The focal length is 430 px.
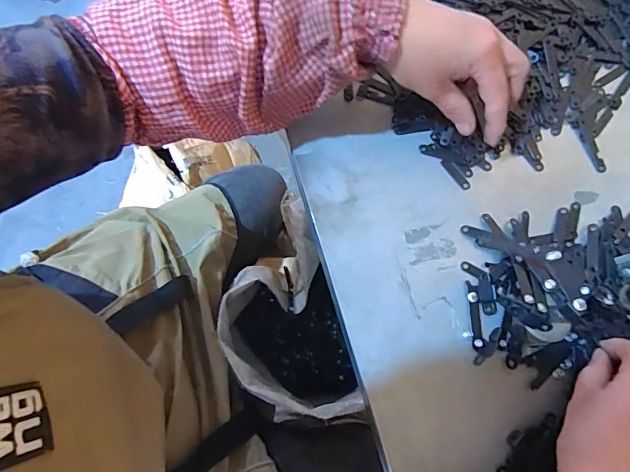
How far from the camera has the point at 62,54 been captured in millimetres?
272

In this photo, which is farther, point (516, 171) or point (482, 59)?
point (516, 171)

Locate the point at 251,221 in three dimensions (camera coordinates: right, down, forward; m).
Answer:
(-0.096, -0.022, 0.653)

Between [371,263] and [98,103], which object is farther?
[371,263]

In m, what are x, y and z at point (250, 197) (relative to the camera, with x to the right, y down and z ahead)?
(-0.099, -0.060, 0.670)

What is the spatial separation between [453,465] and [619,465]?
109mm

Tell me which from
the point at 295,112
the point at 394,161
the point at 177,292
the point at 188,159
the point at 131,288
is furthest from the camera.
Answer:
the point at 188,159

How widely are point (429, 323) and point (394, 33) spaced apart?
21.9cm

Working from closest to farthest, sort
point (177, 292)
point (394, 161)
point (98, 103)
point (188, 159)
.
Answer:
point (98, 103) < point (394, 161) < point (177, 292) < point (188, 159)

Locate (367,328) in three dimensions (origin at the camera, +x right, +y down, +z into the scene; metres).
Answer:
(0.042, 0.074, 0.348)

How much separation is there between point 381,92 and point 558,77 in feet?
0.564

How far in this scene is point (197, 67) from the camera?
311 millimetres

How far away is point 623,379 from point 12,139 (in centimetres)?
40.0

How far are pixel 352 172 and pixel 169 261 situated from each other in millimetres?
301

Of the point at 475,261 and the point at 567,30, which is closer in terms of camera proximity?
the point at 475,261

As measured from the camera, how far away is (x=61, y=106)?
0.271m

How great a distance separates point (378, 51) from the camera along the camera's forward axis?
0.309m

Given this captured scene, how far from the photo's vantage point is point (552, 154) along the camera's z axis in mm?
398

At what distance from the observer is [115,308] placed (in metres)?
0.461

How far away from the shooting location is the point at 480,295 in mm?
356

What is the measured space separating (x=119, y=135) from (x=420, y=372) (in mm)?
292

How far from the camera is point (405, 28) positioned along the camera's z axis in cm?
30.0

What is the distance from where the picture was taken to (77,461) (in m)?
0.248
